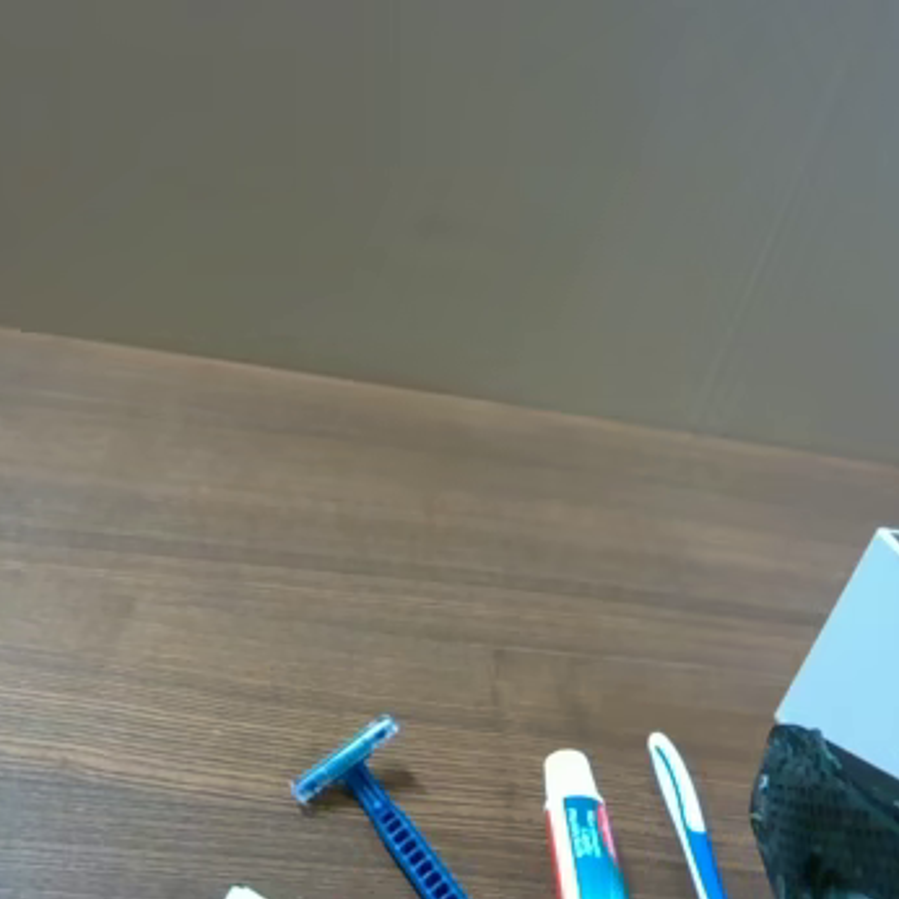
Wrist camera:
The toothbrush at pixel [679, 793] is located 10 inches from the end effector's fingertips.
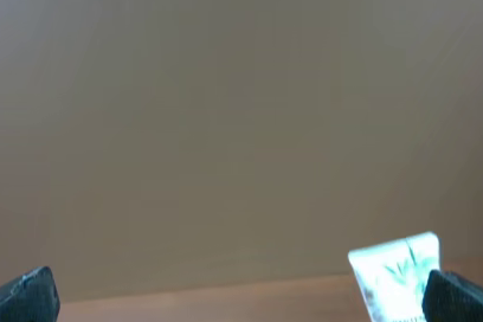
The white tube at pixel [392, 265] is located 11 inches from the end effector's fingertips.
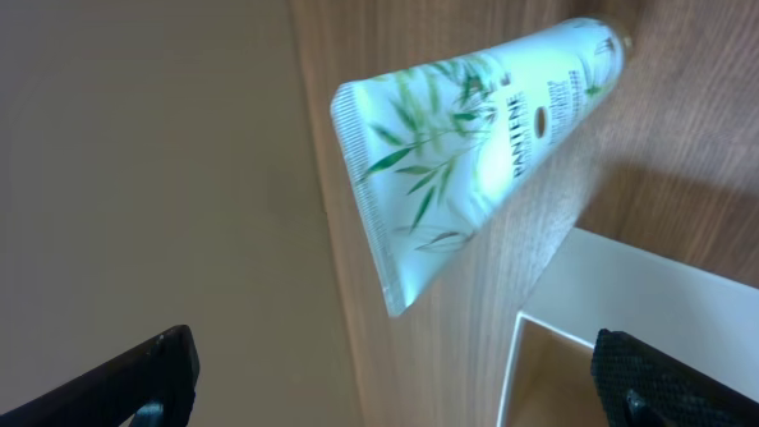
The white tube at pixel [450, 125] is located 3 inches from the end effector's fingertips.
